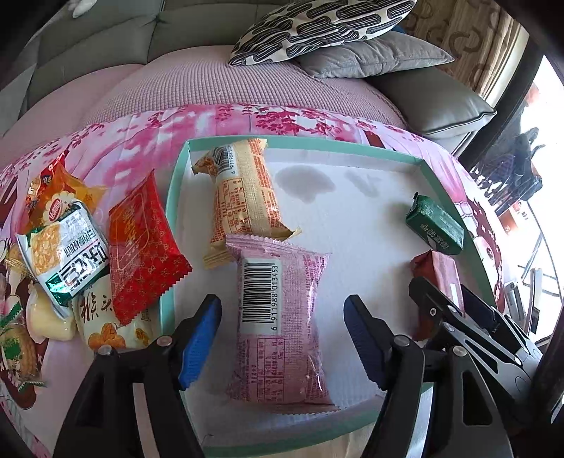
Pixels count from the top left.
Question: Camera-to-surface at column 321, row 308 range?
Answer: ~5.6 inches.

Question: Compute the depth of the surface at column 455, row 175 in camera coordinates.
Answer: ~11.5 inches.

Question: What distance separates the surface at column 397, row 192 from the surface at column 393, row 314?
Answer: ~5.7 inches.

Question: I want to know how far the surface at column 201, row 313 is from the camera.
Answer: ~3.8 inches.

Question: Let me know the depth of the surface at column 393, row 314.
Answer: ~5.8 inches.

